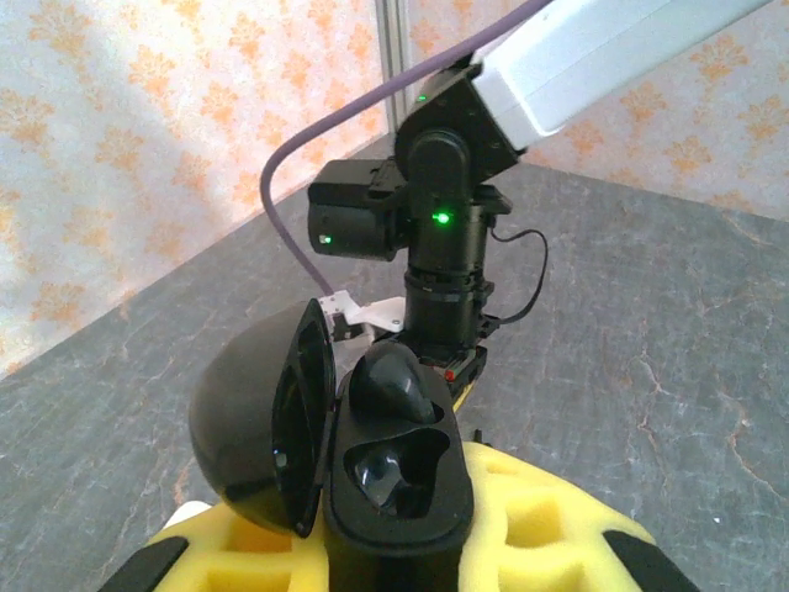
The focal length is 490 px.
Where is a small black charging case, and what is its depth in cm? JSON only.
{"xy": [280, 438], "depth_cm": 6.1}
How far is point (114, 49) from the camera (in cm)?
50.9
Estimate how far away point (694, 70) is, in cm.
59.9
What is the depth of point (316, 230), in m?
0.348
